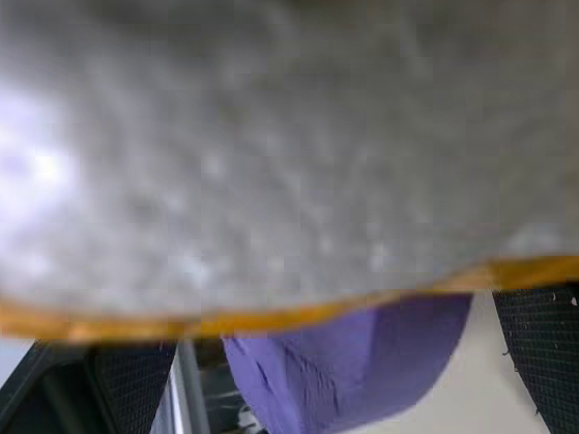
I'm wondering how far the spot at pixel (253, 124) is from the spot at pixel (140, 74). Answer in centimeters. Approximately 1.2 centimeters.
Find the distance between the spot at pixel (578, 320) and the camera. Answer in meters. Depth: 0.063 meters.
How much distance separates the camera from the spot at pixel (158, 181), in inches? 1.8 inches.
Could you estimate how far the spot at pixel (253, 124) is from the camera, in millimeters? The camera is 44 millimeters from the spot at pixel (253, 124).
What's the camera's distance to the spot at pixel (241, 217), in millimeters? The spot at pixel (241, 217) sits about 48 millimeters away.
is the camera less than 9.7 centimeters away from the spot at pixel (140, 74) Yes
